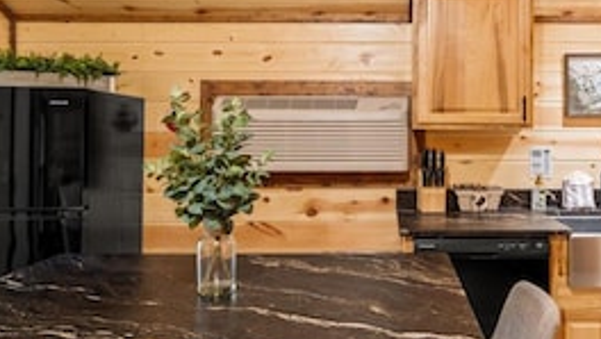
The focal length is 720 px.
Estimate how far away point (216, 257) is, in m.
1.88
